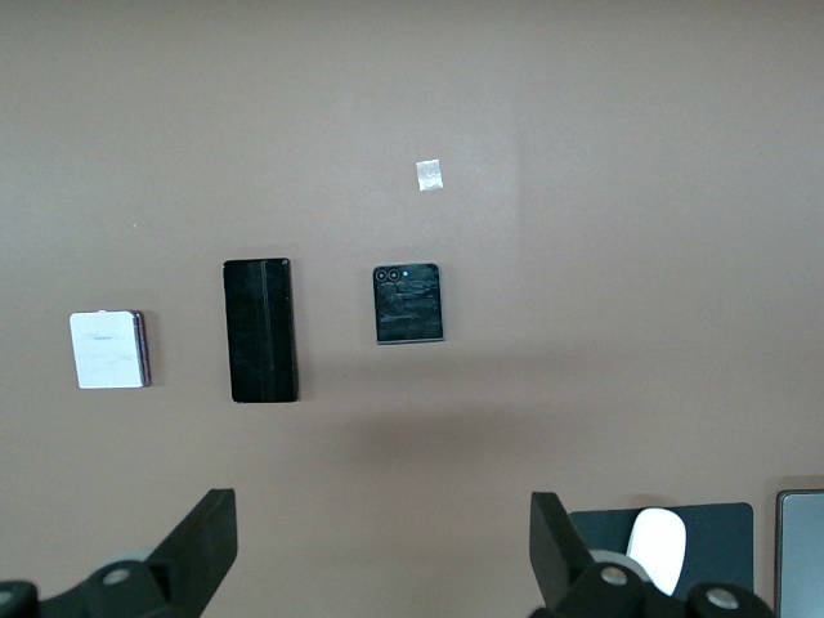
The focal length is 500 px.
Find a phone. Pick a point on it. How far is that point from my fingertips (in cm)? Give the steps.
Where the fingertips would meet: at (384, 503), depth: about 16.4 cm
Phone: at (255, 283), depth: about 53.4 cm
Ahead = object depth - fingertip depth = 53.4 - 16.4 = 37.0 cm
Right of the fingertips: about -16.1 cm
Down from the fingertips: about -9.5 cm
Straight-line distance = sqrt(ahead^2 + right^2 + down^2) = sqrt(37.0^2 + (-16.1)^2 + (-9.5)^2) = 41.5 cm
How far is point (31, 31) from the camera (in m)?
0.520
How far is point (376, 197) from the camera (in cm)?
52.7
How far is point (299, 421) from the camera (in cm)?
55.9
